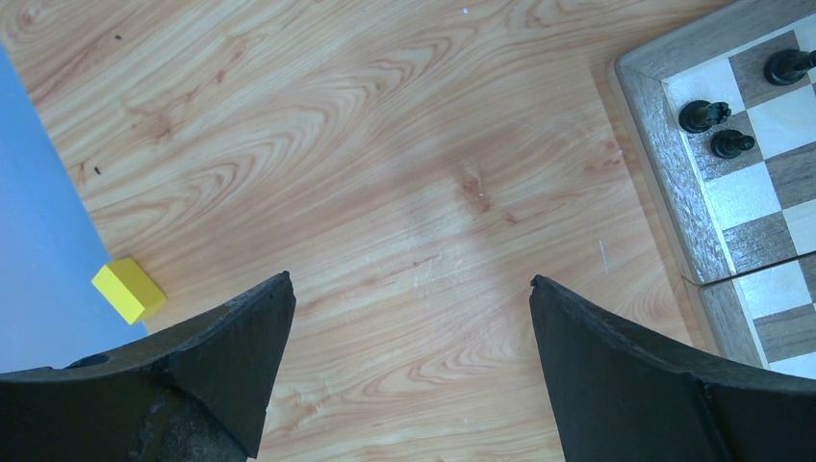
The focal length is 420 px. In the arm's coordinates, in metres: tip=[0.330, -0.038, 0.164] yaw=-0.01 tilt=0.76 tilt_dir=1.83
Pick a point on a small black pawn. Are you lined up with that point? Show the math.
Small black pawn: pixel (732, 143)
Spot straight below the gripper: (464, 226)
Gap right in the picture ≈ 0.146 m
Gap up in the picture ≈ 0.056 m
Picture right, in the arm's axes = (cos(yaw), sin(yaw)) = (cos(-0.01), sin(-0.01)) = (1.000, -0.010)
Picture up, in the arm's axes = (-sin(yaw), cos(yaw)) = (0.010, 1.000)
Move = gap right * picture right + gap up * picture up = 0.146 * (1.000, -0.010) + 0.056 * (0.010, 1.000) = (0.147, 0.055) m
New position = tip + move = (0.330, -0.038) + (0.147, 0.055) = (0.477, 0.017) m
Distance to move = sqrt(0.147^2 + 0.055^2) = 0.157 m
Lined up (within 0.02 m)? 0.157 >= 0.02, so no
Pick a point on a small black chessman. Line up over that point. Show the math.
Small black chessman: pixel (789, 64)
Spot straight below the gripper: (464, 226)
Gap right in the picture ≈ 0.167 m
Gap up in the picture ≈ 0.096 m
Picture right, in the arm's axes = (cos(yaw), sin(yaw)) = (cos(-0.01), sin(-0.01)) = (1.000, -0.010)
Picture up, in the arm's axes = (-sin(yaw), cos(yaw)) = (0.010, 1.000)
Move = gap right * picture right + gap up * picture up = 0.167 * (1.000, -0.010) + 0.096 * (0.010, 1.000) = (0.168, 0.094) m
New position = tip + move = (0.330, -0.038) + (0.168, 0.094) = (0.498, 0.056) m
Distance to move = sqrt(0.168^2 + 0.094^2) = 0.193 m
Lined up before the move (within 0.02 m)? 0.193 >= 0.02, so no
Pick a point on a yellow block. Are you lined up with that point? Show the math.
Yellow block: pixel (123, 283)
Spot straight below the gripper: (464, 226)
Gap right in the picture ≈ -0.276 m
Gap up in the picture ≈ -0.058 m
Picture right, in the arm's axes = (cos(yaw), sin(yaw)) = (cos(-0.01), sin(-0.01)) = (1.000, -0.010)
Picture up, in the arm's axes = (-sin(yaw), cos(yaw)) = (0.010, 1.000)
Move = gap right * picture right + gap up * picture up = -0.276 * (1.000, -0.010) + (-0.058) * (0.010, 1.000) = (-0.277, -0.055) m
New position = tip + move = (0.330, -0.038) + (-0.277, -0.055) = (0.053, -0.093) m
Distance to move = sqrt((-0.277)^2 + (-0.055)^2) = 0.282 m
Lined up (within 0.02 m)? 0.282 >= 0.02, so no
